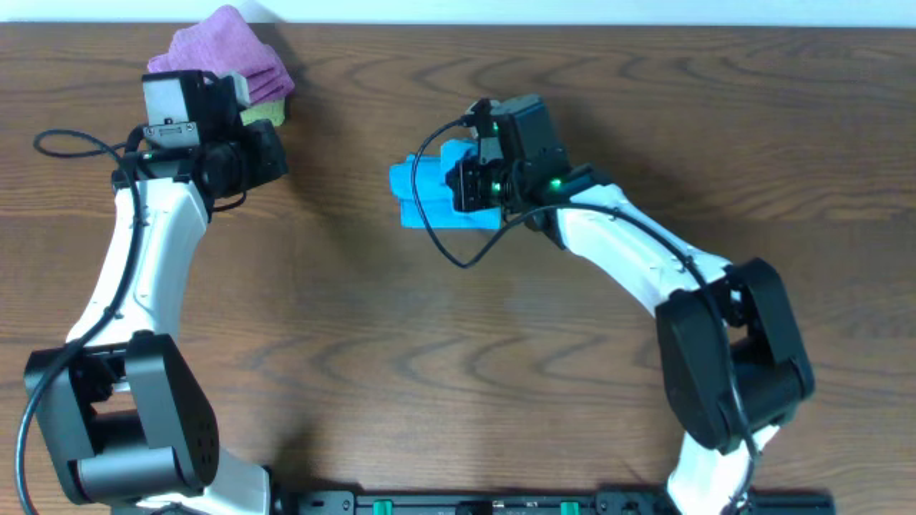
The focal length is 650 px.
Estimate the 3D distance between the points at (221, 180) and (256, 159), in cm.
11.2
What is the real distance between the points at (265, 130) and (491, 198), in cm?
26.9
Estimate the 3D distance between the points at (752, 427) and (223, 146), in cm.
56.6
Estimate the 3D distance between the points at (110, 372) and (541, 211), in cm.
40.0
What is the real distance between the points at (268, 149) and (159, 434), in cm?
38.4
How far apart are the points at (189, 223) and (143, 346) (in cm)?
15.4
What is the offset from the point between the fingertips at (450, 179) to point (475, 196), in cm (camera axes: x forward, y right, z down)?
-9.3, 3.2, 3.2
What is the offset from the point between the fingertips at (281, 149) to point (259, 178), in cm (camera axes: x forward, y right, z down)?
-9.2, 0.0, 4.8
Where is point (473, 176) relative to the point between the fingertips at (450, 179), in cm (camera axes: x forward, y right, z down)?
-10.0, 2.9, 0.8
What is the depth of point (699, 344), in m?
0.465
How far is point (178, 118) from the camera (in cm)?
62.1
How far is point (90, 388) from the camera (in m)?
0.466
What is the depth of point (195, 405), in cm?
47.0
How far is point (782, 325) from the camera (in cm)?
47.8
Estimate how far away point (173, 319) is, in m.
0.501
